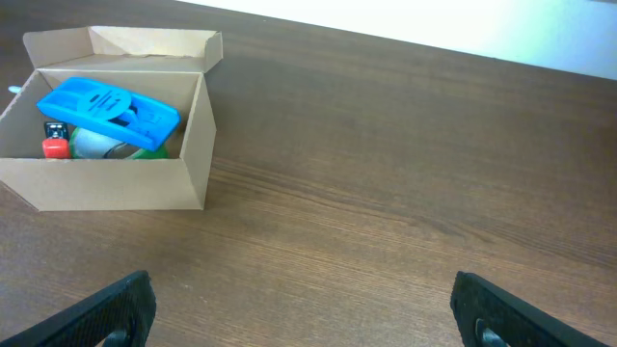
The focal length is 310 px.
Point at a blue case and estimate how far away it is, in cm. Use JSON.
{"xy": [119, 114], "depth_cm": 32.8}
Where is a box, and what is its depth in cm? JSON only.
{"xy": [82, 178], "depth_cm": 31.3}
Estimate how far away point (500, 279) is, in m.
0.355
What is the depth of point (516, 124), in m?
0.509
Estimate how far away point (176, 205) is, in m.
0.371
